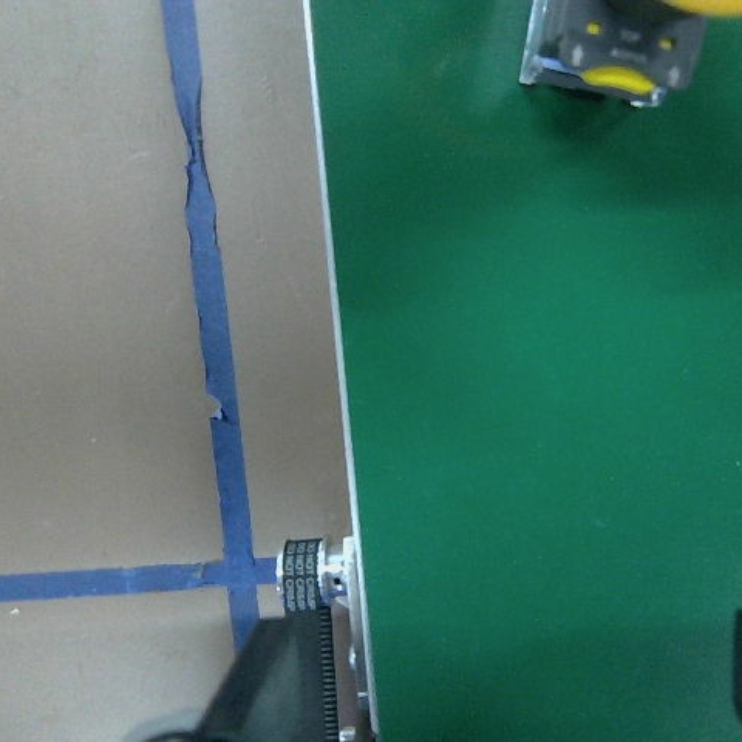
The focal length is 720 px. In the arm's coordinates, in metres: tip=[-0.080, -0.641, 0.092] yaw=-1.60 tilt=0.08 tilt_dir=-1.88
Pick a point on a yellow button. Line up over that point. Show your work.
Yellow button: pixel (620, 79)
Spot straight below the gripper: (500, 593)
Offset right in the image ≈ 0.022 m
Offset up in the image ≈ 0.117 m
Image right, in the arm's axes = (cos(yaw), sin(yaw)) = (cos(-1.60), sin(-1.60)) = (-0.029, -1.000)
Image up, in the arm's axes = (-sin(yaw), cos(yaw)) = (1.000, -0.029)
Move = offset right × image right + offset up × image up = 0.022 × (-0.029, -1.000) + 0.117 × (1.000, -0.029) = (0.116, -0.025) m
New position = tip + move = (-0.080, -0.641) + (0.116, -0.025) = (0.036, -0.666) m
Distance to move = √(0.116² + (-0.025)²) = 0.119 m
Lined up to begin with (within 0.02 m)? 0.119 ≥ 0.02, so no
